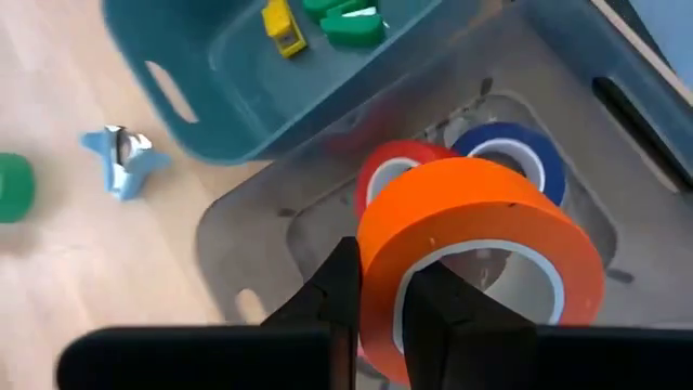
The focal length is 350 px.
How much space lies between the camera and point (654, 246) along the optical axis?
18.7 cm

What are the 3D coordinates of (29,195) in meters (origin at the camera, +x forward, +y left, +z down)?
(0.296, 0.269, 0.002)

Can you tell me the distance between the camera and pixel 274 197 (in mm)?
244

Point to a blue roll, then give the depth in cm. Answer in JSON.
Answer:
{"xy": [518, 152], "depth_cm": 18.7}

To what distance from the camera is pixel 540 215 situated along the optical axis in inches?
3.11

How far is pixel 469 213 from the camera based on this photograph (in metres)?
0.078

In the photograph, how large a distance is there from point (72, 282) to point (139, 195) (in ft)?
0.312

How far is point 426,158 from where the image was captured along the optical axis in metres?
0.175

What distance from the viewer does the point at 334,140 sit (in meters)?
0.205

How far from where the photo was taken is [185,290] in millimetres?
259

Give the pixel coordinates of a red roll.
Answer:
(392,172)

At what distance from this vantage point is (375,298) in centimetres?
8.5

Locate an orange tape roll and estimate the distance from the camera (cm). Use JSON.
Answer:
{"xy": [475, 234], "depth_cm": 8.0}

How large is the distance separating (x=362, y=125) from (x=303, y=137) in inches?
1.65

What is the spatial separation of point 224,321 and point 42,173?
0.212m

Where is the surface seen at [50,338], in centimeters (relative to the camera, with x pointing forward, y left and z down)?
(28.7, 24.3, 11.9)

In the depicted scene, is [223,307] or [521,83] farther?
[223,307]

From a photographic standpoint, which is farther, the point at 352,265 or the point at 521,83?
the point at 521,83

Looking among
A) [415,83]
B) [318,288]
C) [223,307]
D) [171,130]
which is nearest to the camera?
[318,288]
